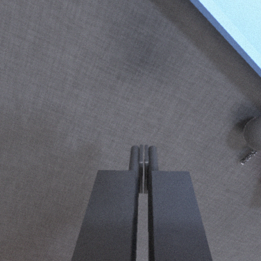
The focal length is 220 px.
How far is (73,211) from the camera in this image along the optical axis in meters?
0.272

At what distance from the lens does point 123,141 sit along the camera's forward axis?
21.9 centimetres

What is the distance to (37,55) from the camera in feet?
0.597

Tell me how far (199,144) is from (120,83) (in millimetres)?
98

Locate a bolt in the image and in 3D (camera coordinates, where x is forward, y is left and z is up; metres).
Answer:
(249, 156), at (0.212, -0.118, -0.026)

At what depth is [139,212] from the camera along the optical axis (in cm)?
26.8

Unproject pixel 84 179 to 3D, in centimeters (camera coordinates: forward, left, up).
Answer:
(24.6, 5.0, -5.3)

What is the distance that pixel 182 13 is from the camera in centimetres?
16.0

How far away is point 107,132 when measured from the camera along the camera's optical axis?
0.215m

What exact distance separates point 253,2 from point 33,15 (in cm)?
16.2

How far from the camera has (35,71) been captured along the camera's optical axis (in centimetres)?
18.9

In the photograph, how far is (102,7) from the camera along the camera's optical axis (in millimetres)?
161

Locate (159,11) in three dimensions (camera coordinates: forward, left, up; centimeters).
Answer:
(16.0, -2.2, 8.9)
